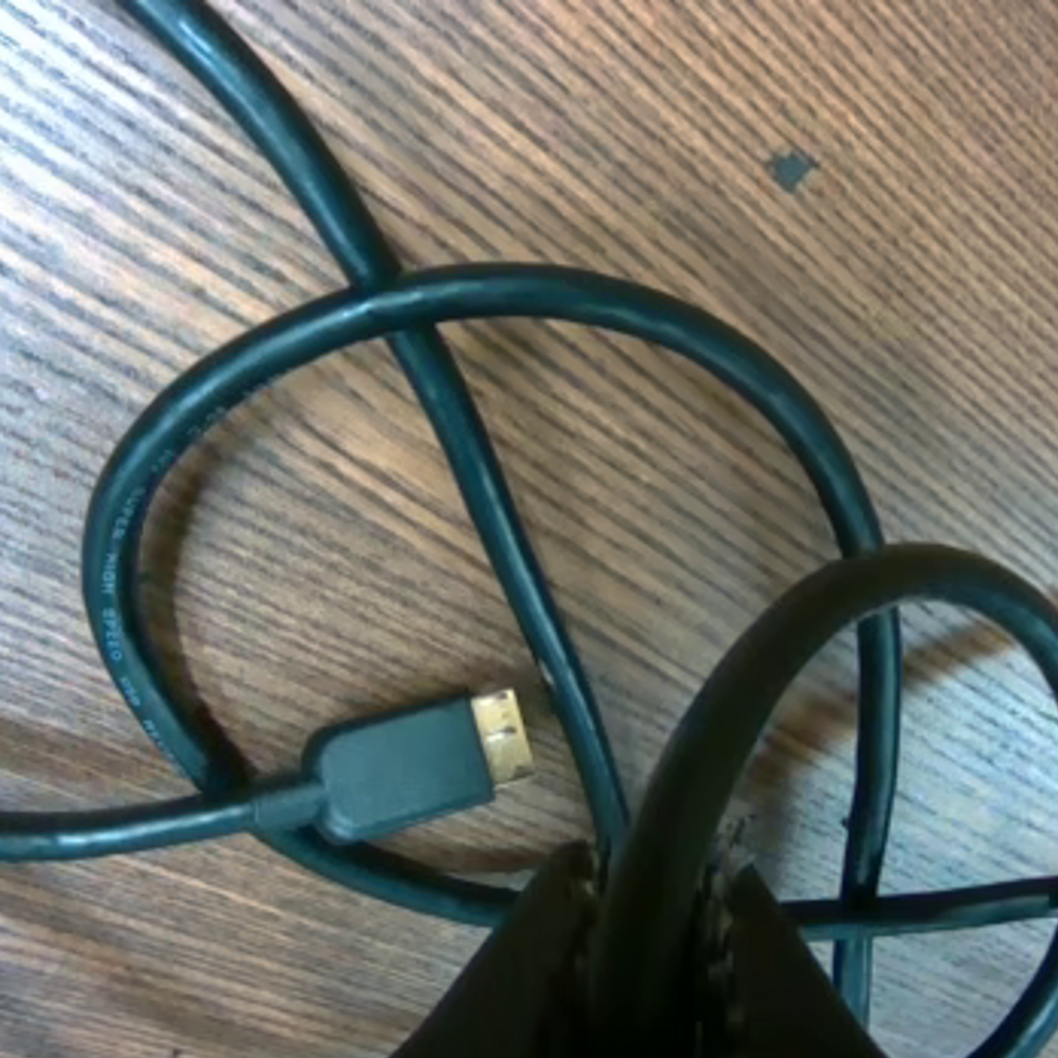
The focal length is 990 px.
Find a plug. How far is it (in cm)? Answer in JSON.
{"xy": [405, 764], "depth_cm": 12.4}
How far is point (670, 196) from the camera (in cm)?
12.1
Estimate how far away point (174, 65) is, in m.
0.103
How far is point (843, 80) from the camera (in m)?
0.122
